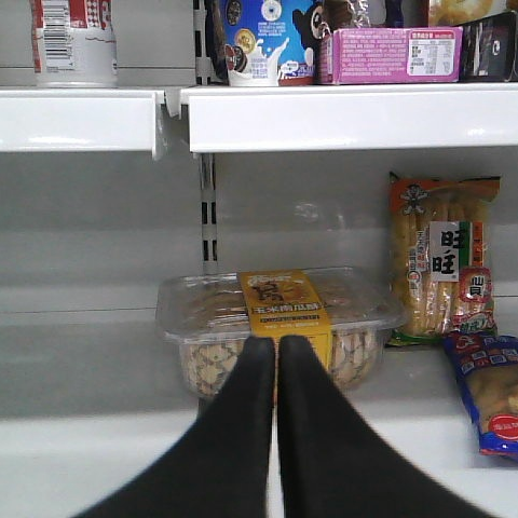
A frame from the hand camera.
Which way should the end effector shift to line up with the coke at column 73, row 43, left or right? left
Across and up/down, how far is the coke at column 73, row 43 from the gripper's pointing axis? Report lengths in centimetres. left: 12.6 cm, up: 6.6 cm
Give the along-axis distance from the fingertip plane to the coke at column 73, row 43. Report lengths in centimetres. 26.4 cm
